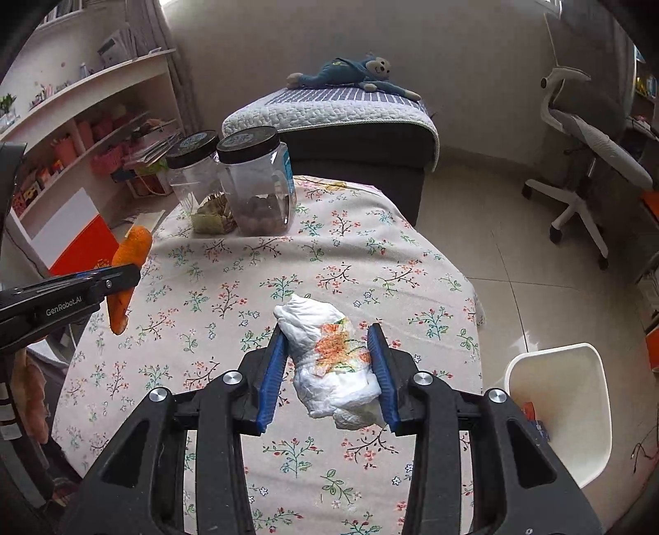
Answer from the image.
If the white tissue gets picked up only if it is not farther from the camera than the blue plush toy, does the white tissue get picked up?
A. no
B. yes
B
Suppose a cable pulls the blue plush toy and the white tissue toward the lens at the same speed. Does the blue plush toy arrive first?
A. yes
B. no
B
